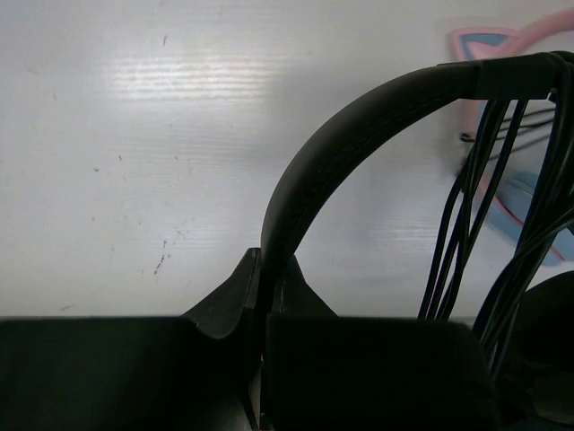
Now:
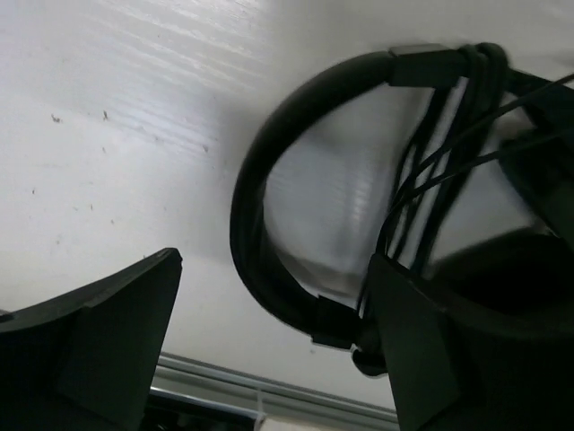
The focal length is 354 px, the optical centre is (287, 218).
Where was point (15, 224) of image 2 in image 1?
[86, 245]
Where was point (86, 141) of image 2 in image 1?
[114, 176]
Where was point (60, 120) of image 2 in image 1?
[98, 169]
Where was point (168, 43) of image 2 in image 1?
[140, 109]
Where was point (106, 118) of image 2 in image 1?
[121, 159]
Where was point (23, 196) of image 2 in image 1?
[88, 223]
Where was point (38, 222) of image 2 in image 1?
[98, 239]
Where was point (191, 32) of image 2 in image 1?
[149, 100]
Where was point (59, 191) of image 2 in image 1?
[106, 213]
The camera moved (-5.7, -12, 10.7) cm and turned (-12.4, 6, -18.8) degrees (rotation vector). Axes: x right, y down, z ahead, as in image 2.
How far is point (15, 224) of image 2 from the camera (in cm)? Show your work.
Match in image 1: (86, 245)
Lens distortion: small
Without the rotation = (86, 245) rotated by (12.4, -6, 18.8) degrees = (43, 89)
Disparity in y = 89 − 224 = -135 px
Pixels from centre = 89 − 218 = -129 px
Depth = (focal length × move down − pixels from centre × move ahead) ÷ disparity = (354 × (-12) − (-129) × 10.7) ÷ (-135) = (-4248 − (-1380.3)) ÷ (-135) = -2867.7 ÷ (-135) = 21.2 cm
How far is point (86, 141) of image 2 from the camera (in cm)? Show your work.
Match in image 1: (114, 176)
Lens distortion: small
Without the rotation = (114, 176) rotated by (12.4, -6, 18.8) degrees = (91, 22)
Disparity in y = 22 − 141 = -119 px
Pixels from centre = 22 − 218 = -196 px
Depth = (focal length × move down − pixels from centre × move ahead) ÷ disparity = (354 × (-12) − (-196) × 10.7) ÷ (-119) = (-4248 − (-2097.2)) ÷ (-119) = -2150.8 ÷ (-119) = 18.1 cm
